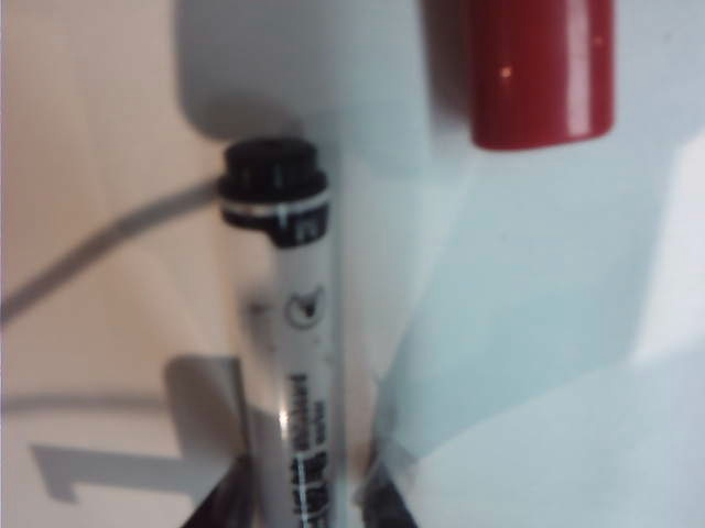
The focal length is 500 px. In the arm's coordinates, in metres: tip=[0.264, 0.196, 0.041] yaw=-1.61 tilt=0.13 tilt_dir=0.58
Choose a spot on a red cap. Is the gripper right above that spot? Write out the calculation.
Red cap: pixel (539, 73)
Going straight down, the gripper lands at: (312, 457)
Error right in the image ≈ 0.028 m
Error up in the image ≈ 0.070 m
Image right, in the arm's axes = (cos(yaw), sin(yaw)) = (cos(-1.61), sin(-1.61)) = (-0.039, -0.999)
Image up, in the arm's axes = (-sin(yaw), cos(yaw)) = (0.999, -0.039)
Move = error right · image right + error up · image up = 0.028 · (-0.039, -0.999) + 0.070 · (0.999, -0.039) = (0.069, -0.031) m
Goal = tip + move = (0.264, 0.196) + (0.069, -0.031) = (0.333, 0.165) m
Length of the move = √(0.069² + (-0.031)²) = 0.076 m
Lined up (within 0.02 m)? 0.076 ≥ 0.02, so no
